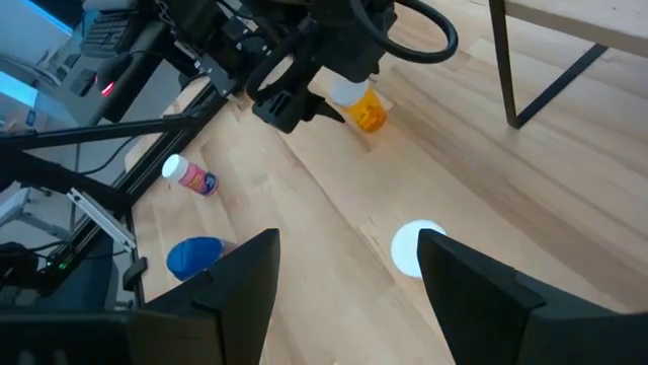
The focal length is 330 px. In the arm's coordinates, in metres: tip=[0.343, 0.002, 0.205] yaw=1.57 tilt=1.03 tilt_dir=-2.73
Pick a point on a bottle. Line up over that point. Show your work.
Bottle: at (354, 95)
Where the gripper would land: (482, 323)
Gap right in the image ~ -0.064 m
Gap up in the image ~ 0.228 m
Image right, in the arm's axes = (cos(yaw), sin(yaw)) = (cos(1.57), sin(1.57)) = (0.001, 1.000)
Image up, in the arm's axes = (-sin(yaw), cos(yaw)) = (-1.000, 0.001)
Move = gap right * image right + gap up * image up = -0.064 * (0.001, 1.000) + 0.228 * (-1.000, 0.001) = (-0.228, -0.064) m
New position = tip + move = (0.343, 0.002) + (-0.228, -0.064) = (0.115, -0.062) m
Length of the move = sqrt((-0.228)**2 + (-0.064)**2) = 0.237 m
Lined up before the move (within 0.02 m)? 0.237 >= 0.02, so no
